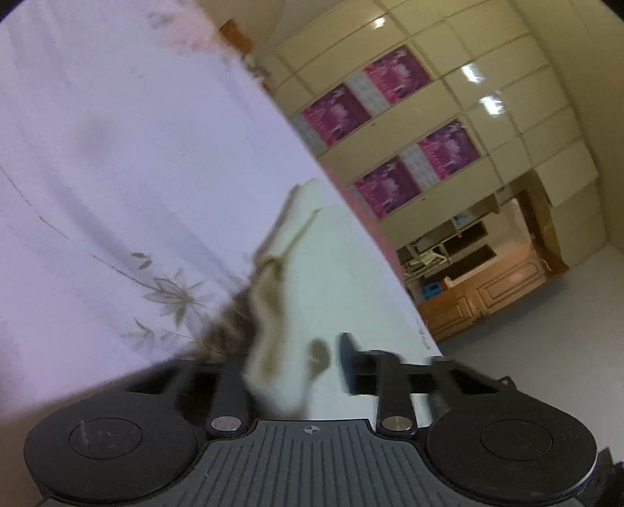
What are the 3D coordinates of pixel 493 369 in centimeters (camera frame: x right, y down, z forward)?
(167.6, 92.4, 227.6)

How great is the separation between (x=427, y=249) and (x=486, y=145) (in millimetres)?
1279

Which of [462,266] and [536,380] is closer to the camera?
[536,380]

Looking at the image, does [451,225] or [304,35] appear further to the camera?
[451,225]

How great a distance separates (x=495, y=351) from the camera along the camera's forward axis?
2.408m

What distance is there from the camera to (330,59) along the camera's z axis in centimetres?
191.7

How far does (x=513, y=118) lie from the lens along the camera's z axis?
6.051 feet

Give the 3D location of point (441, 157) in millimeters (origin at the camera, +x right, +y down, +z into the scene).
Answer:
(1058, -960, 2163)

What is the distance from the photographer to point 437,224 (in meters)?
2.452

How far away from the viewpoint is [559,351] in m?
1.851

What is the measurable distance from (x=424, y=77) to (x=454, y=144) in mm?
628

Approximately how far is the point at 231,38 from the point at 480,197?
230.8cm

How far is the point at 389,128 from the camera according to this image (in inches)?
83.81

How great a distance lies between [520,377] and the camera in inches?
78.36

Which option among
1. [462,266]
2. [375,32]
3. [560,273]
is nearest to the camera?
[375,32]

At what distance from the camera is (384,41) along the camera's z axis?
1770mm

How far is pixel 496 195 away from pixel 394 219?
1069 mm

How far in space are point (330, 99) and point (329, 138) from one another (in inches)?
13.48

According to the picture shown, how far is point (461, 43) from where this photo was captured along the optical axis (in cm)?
163.7

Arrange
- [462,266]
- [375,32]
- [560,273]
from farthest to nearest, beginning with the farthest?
[462,266], [560,273], [375,32]

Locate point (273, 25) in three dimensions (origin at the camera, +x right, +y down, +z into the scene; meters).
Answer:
(-0.289, -1.683, 1.458)

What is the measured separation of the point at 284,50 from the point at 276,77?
25.6 cm

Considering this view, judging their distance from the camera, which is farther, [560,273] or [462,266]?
[462,266]
